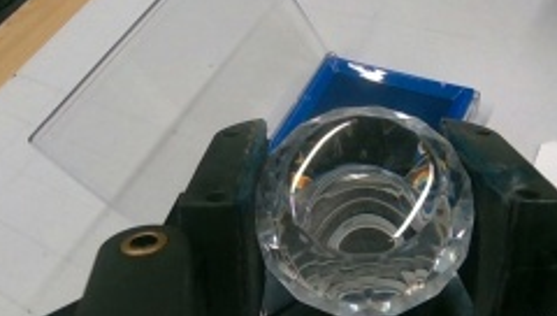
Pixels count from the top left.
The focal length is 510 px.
Prompt: What's the camera depth reading for the surface at (544, 84), in centimetres? Digits only.
Response: 25.2

Prompt: Give the depth of the surface at (52, 210) relative to the camera. In centimetres, please. Digits only.
Response: 29.2

Prompt: The surface at (82, 156) vs the surface at (52, 177): is the first one nearer the camera?
Response: Yep.

Prompt: What depth would a depth sensor at the camera report for the surface at (26, 3), in centimetres? Digits only.
Response: 47.1

Prompt: Estimate depth: the surface at (486, 184). In centimetres, please. Digits only.
Response: 8.6

Prompt: What's the distance to the surface at (233, 42) from the camera position, in centimetres? Digits only.
Response: 25.2

Prompt: Work out how far the surface at (26, 3) is from the surface at (52, 177). In centimetres, please. Digits only.
Response: 23.6

Prompt: What's the spatial distance between the surface at (233, 42) and the surface at (486, 184), in centimetres? Digits only.
Response: 18.6

